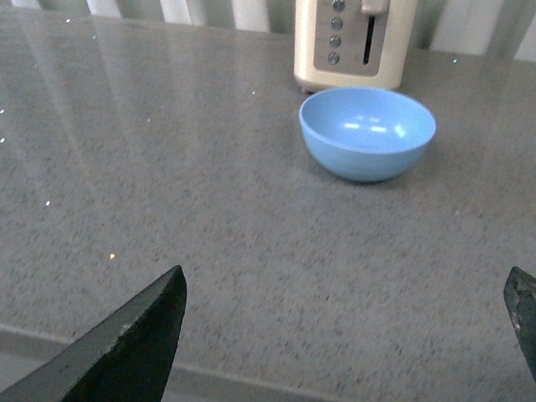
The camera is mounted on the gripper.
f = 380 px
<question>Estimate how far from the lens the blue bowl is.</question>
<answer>0.434 m</answer>
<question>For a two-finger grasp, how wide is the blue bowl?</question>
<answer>0.123 m</answer>
